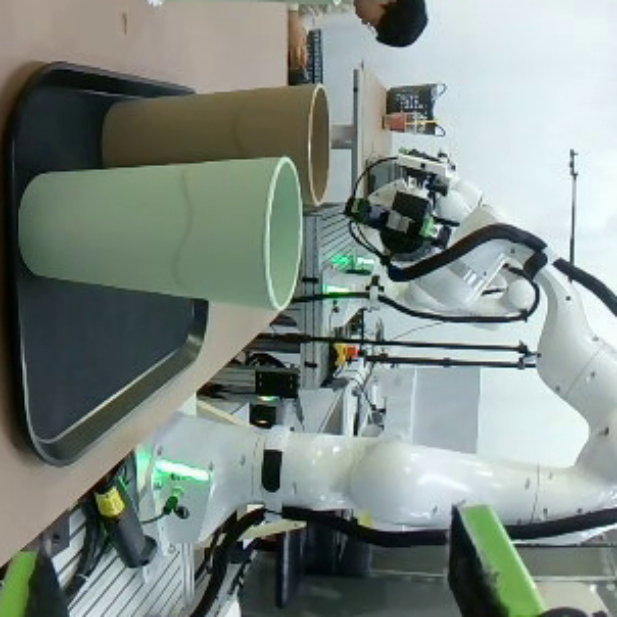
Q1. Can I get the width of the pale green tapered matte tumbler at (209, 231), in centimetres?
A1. 6.8 cm.

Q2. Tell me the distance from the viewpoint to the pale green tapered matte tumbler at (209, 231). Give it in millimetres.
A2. 371 mm.

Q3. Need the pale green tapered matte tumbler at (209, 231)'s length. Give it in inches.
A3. 6.5 in.

